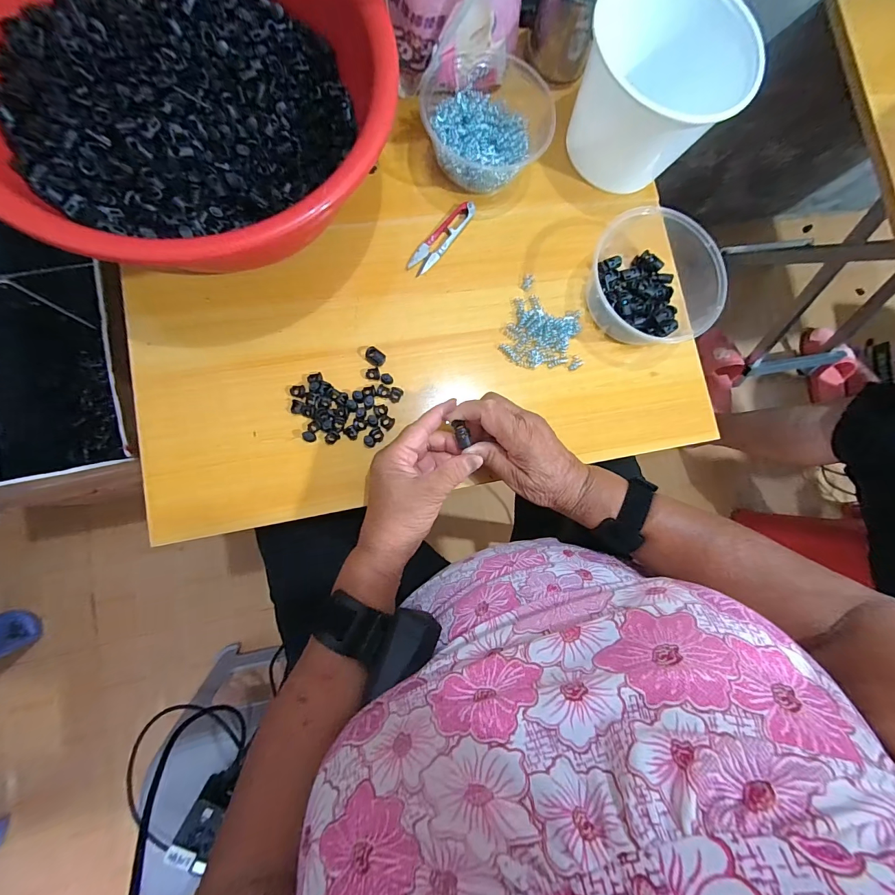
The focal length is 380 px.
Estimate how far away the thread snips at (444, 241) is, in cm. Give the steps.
Endpoints: (471, 201), (410, 270)
Physical span ≈ 10.0 cm
Span in pixels = √((471 − 410)² + (270 − 201)²) = 92 px
Distance = focal length × physical span ÷ span in pixels = 380 × 10.0 ÷ 92 = 41.3 cm
